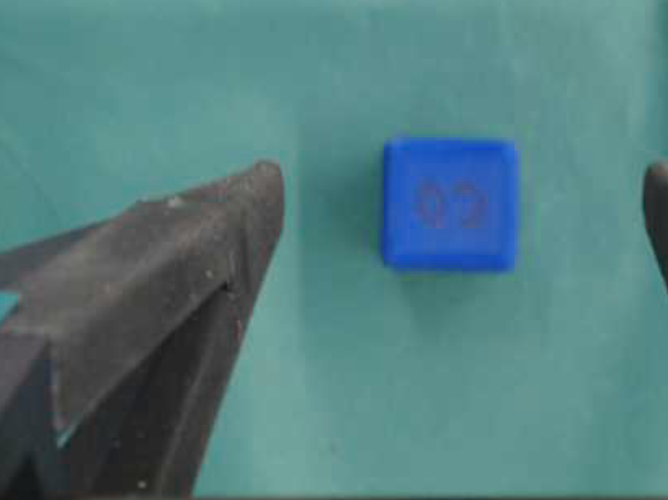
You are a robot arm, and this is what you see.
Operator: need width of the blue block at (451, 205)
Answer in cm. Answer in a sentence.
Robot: The blue block at (451, 205) has a width of 3.9 centimetres.
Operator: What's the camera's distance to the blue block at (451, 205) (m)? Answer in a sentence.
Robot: From the viewpoint of this photo, the blue block at (451, 205) is 0.300 metres away.
